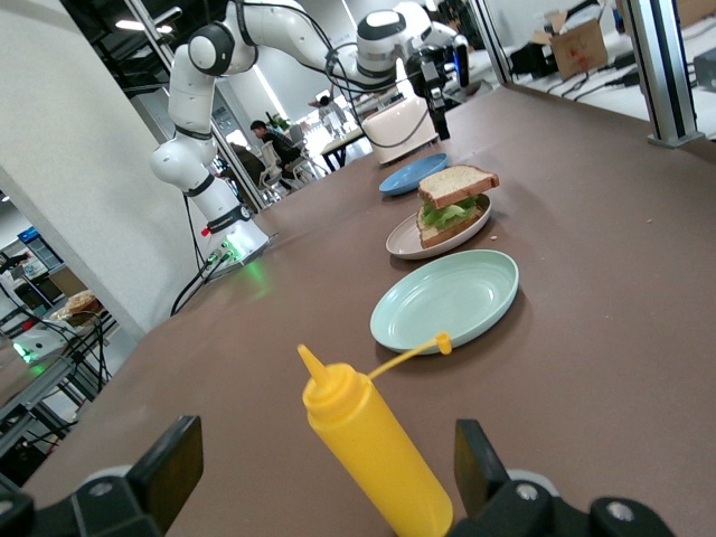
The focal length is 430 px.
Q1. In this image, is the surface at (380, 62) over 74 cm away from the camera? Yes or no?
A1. Yes.

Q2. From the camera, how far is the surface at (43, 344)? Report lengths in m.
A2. Approximately 1.617 m.

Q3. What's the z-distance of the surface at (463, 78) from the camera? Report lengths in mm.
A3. Approximately 955 mm.

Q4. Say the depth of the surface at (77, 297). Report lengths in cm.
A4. Approximately 197.4 cm.

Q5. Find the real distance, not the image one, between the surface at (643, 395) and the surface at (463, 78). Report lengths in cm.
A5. Approximately 81.6 cm.

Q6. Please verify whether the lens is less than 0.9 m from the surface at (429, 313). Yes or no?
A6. Yes.

